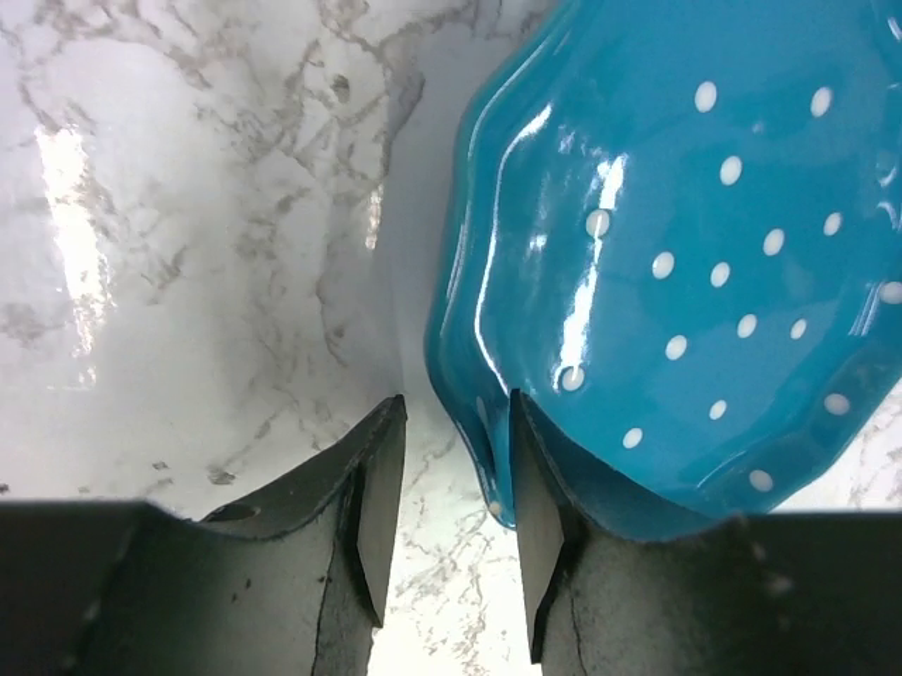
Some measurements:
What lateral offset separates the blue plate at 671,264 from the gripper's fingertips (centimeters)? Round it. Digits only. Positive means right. +6
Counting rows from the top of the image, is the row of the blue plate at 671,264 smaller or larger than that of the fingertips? smaller
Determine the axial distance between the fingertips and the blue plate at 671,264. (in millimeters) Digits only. 37
